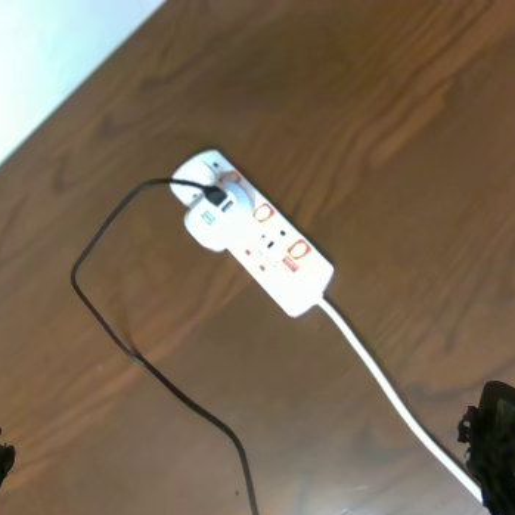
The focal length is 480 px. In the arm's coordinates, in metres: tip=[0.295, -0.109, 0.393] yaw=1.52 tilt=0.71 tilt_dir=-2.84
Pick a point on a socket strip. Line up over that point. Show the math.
Socket strip: pixel (289, 267)
Spot straight below the gripper: (336, 389)
Offset right in the picture ~ -0.039 m
Offset up in the picture ~ 0.118 m
Picture right, in the arm's axes = (cos(yaw), sin(yaw)) = (cos(1.52), sin(1.52)) = (0.051, 0.999)
Picture up, in the arm's axes = (-sin(yaw), cos(yaw)) = (-0.999, 0.051)
Move = offset right * picture right + offset up * picture up = -0.039 * (0.051, 0.999) + 0.118 * (-0.999, 0.051) = (-0.120, -0.033) m
New position = tip + move = (0.295, -0.109) + (-0.120, -0.033) = (0.175, -0.142) m
Length of the move = sqrt((-0.120)**2 + (-0.033)**2) = 0.124 m
Lined up before moving (within 0.02 m)? 0.124 >= 0.02, so no
